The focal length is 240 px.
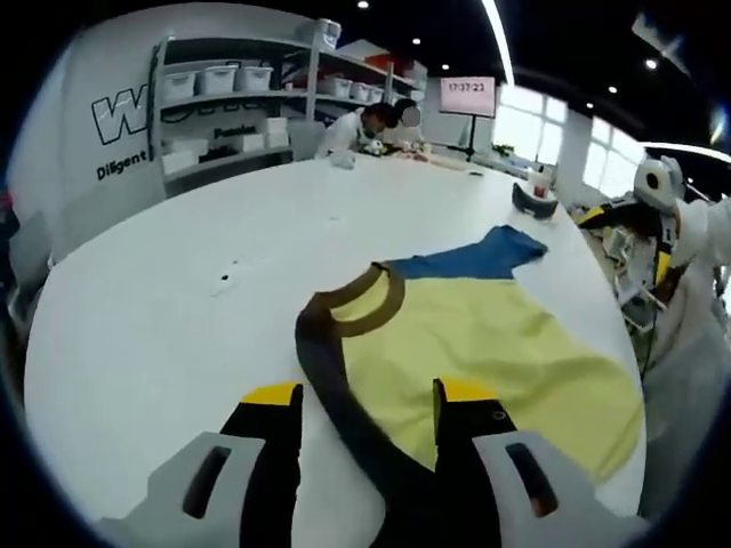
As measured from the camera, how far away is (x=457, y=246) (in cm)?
39.0

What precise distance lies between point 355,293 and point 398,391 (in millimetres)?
118

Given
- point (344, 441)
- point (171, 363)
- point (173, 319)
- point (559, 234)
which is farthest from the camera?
point (559, 234)

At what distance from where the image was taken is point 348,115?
4.756ft

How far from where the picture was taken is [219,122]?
174.7 centimetres

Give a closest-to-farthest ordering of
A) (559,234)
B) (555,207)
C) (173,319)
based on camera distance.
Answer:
(173,319)
(559,234)
(555,207)

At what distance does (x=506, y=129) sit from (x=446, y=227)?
5.156 metres

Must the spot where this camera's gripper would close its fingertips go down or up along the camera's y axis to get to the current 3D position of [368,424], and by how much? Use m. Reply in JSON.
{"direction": "down", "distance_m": 0.046}

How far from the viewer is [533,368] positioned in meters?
0.158

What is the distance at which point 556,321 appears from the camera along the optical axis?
0.216 m

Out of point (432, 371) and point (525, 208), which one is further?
point (525, 208)

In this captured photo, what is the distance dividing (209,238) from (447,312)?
1.283 feet

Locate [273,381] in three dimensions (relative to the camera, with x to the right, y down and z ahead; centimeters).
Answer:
(-7.8, 8.8, 17.0)

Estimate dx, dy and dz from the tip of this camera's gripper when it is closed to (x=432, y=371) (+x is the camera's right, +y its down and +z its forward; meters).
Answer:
(0.053, 0.030, 0.057)

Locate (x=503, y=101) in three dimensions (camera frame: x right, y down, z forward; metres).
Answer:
(2.775, -3.616, 3.548)

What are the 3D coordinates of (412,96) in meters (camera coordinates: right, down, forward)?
(0.810, -3.420, 3.724)

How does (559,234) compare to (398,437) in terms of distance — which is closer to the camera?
(398,437)

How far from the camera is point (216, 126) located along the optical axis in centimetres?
173.2

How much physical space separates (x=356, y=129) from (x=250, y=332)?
1.618m

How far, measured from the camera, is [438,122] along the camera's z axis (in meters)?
4.212

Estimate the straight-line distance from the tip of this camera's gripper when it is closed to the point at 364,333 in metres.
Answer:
0.093

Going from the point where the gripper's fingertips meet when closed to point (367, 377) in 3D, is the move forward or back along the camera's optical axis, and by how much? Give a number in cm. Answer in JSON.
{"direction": "forward", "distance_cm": 5.4}

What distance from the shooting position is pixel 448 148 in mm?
1835

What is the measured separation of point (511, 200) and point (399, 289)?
2.430 feet

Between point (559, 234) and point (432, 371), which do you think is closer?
point (432, 371)

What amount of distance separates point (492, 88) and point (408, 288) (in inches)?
73.89

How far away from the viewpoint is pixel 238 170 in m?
2.071
